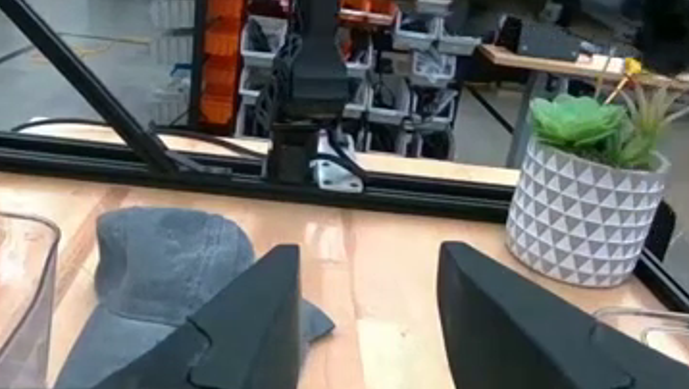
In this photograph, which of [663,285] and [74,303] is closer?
[74,303]

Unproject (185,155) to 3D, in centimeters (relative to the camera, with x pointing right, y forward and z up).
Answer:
(-18.8, 71.9, 4.7)

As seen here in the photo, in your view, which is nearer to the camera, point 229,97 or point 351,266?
point 351,266

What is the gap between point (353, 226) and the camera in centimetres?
65.4

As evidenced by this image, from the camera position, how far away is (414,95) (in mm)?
2299

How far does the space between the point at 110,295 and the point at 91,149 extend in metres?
0.31

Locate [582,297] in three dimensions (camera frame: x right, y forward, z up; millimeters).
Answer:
(220, 594, -95)

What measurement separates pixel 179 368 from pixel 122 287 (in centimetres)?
39.4

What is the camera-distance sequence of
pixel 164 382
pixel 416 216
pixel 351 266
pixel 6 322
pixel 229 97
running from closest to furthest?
pixel 164 382
pixel 6 322
pixel 351 266
pixel 416 216
pixel 229 97

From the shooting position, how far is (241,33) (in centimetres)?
247.2

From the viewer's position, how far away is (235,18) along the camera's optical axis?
249.9cm

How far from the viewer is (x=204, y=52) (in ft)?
8.48

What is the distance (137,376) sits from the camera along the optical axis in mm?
61

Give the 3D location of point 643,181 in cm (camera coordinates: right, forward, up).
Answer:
(26.8, 57.2, 1.2)

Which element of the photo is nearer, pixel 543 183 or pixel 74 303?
pixel 74 303

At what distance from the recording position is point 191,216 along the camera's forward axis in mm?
485

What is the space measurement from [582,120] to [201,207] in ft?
1.27

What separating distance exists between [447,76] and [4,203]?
6.075 feet

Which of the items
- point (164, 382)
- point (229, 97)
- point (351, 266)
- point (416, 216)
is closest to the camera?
point (164, 382)

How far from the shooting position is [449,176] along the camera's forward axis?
80.5 cm

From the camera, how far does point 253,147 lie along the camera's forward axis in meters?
0.80

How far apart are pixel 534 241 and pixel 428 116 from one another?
1.73 meters

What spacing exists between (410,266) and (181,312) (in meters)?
0.26
